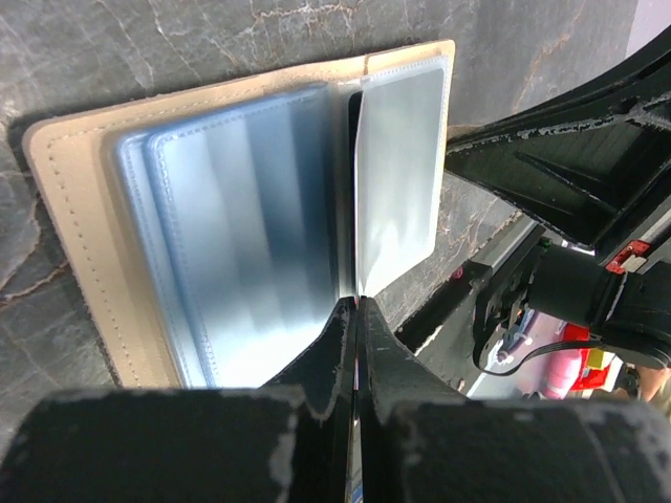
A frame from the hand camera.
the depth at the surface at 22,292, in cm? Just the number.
10.0
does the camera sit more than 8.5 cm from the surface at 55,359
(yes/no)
Yes.
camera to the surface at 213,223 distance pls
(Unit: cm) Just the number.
12.3
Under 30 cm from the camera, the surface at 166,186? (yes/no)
Yes.
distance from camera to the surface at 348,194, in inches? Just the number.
6.7
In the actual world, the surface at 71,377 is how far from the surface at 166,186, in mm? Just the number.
53
